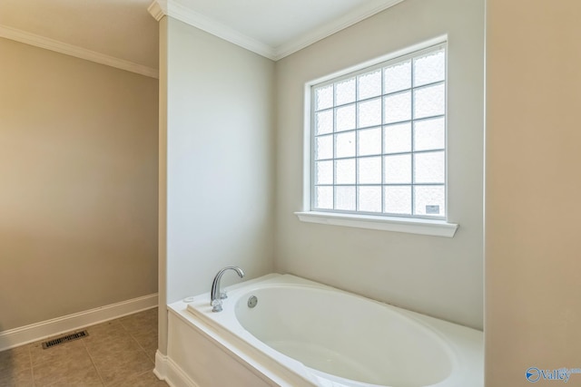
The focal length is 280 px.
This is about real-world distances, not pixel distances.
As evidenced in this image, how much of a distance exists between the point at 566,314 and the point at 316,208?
6.09 ft

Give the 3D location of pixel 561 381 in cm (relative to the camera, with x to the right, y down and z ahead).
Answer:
(54, 37, 55)

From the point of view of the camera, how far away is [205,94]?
2.08 metres

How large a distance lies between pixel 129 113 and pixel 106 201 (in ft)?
2.99

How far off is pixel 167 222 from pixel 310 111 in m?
1.45

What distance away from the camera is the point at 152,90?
9.63 feet

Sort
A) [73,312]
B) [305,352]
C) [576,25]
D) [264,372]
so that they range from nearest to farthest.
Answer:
[576,25], [264,372], [305,352], [73,312]

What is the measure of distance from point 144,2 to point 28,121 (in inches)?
55.8

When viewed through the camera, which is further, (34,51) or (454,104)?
(34,51)

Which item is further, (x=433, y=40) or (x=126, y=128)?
(x=126, y=128)

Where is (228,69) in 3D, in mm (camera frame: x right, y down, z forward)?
(-501, -1003, 2221)

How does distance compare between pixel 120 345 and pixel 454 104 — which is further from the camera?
pixel 120 345

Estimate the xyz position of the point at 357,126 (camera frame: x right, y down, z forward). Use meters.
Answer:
(0.51, -0.51, 2.11)

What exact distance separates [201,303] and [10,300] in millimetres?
1665

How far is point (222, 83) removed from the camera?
7.17ft

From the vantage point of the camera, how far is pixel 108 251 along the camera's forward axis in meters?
2.68

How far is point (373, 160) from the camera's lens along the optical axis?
2.01 m

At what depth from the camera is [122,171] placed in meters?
2.75

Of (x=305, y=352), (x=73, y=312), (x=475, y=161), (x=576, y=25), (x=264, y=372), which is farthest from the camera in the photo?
(x=73, y=312)

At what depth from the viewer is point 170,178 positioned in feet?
6.18

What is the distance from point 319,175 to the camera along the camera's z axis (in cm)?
239

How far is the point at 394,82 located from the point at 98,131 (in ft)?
8.64

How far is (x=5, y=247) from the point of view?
218cm
